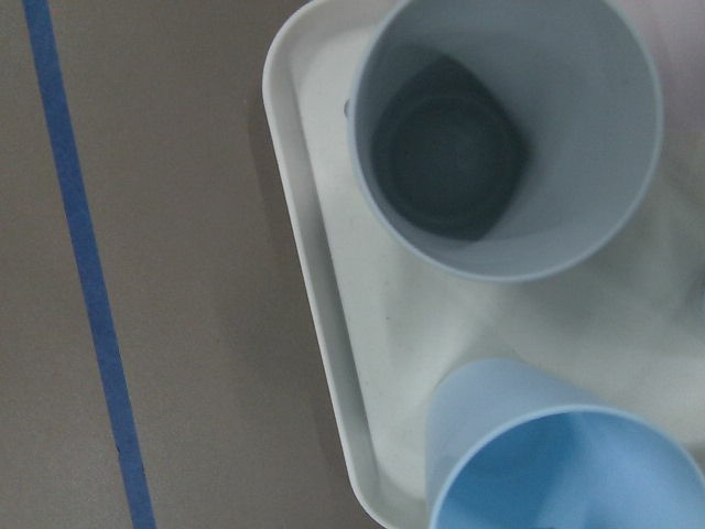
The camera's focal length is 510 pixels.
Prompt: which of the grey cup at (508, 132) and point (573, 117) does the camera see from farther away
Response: It's the grey cup at (508, 132).

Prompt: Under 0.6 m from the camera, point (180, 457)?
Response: yes

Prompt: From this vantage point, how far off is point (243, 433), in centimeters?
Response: Its depth is about 22.0 cm.

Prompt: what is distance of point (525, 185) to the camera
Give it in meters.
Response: Depth: 0.192 m.

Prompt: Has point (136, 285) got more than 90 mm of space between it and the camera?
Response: yes

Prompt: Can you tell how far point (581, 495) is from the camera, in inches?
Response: About 7.6 in from the camera.

